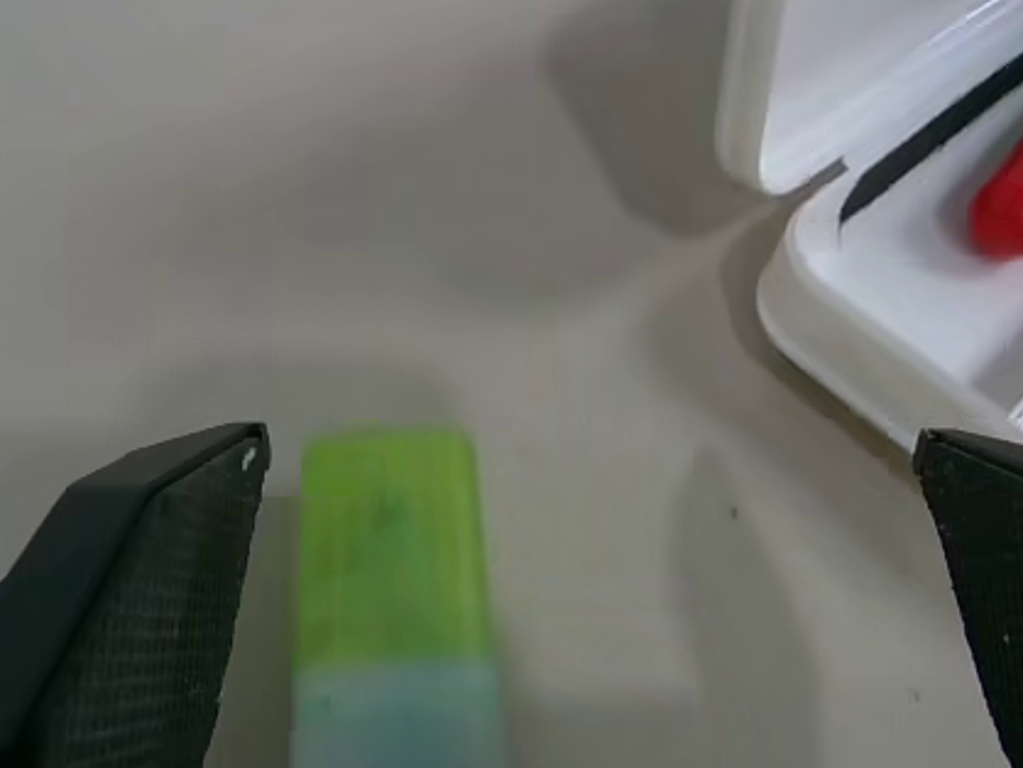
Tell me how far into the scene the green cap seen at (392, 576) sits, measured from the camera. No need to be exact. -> 12 cm
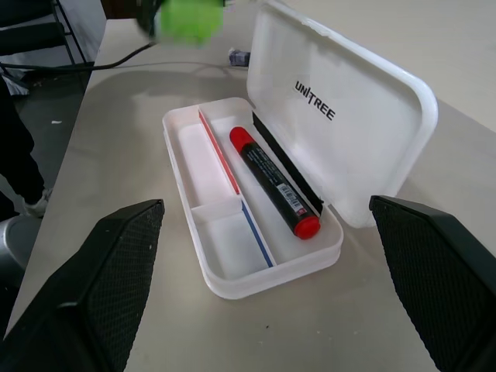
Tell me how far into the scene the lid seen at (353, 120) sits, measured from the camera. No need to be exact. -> 16 cm
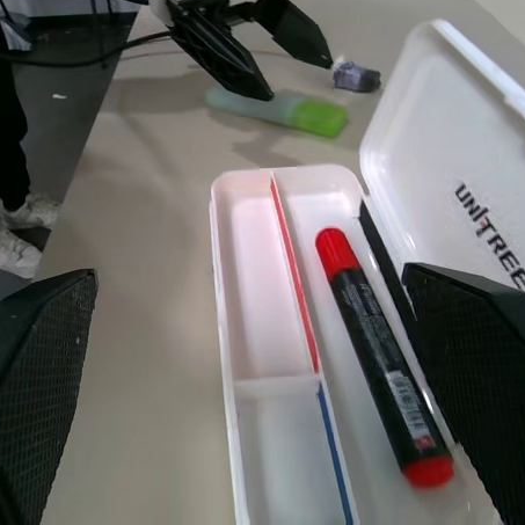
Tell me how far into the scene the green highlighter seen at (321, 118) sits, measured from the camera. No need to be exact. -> 29 cm
